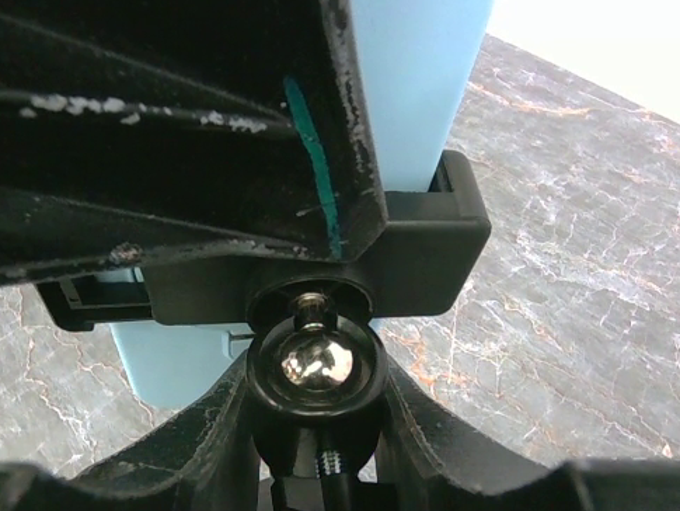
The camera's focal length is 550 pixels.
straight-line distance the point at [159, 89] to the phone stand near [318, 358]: 6 centimetres.
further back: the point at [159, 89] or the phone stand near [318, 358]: The phone stand near [318, 358].
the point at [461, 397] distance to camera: 30 centimetres.
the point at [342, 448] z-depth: 8 centimetres.
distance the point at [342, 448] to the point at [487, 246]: 33 centimetres.
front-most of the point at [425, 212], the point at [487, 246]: The point at [425, 212].
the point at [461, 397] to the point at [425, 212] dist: 21 centimetres.
